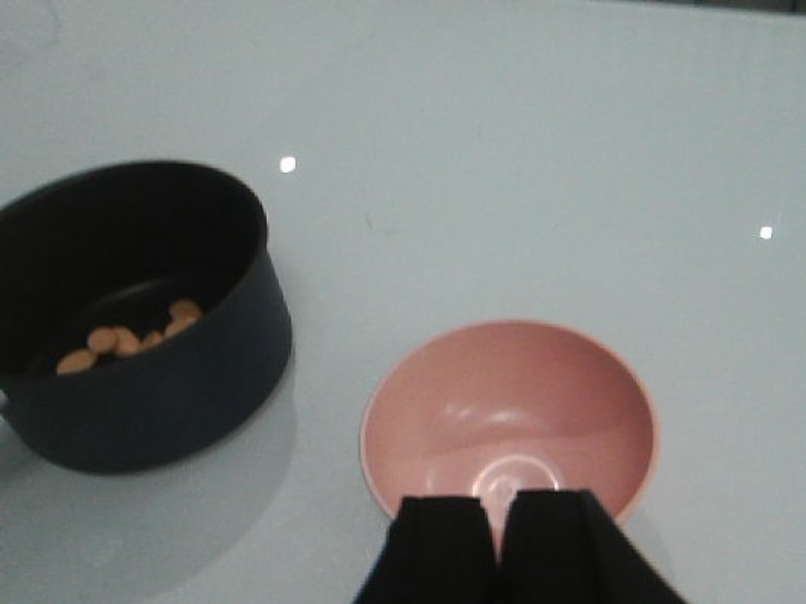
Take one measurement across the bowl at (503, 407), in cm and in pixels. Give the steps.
True size: about 13.8 cm
Edge pixels: (361, 447), (653, 407)
Size in pixels = sqrt((653 - 361)^2 + (447 - 407)^2) = 295 px
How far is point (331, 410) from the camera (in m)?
0.435
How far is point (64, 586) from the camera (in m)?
0.369
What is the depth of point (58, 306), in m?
0.479
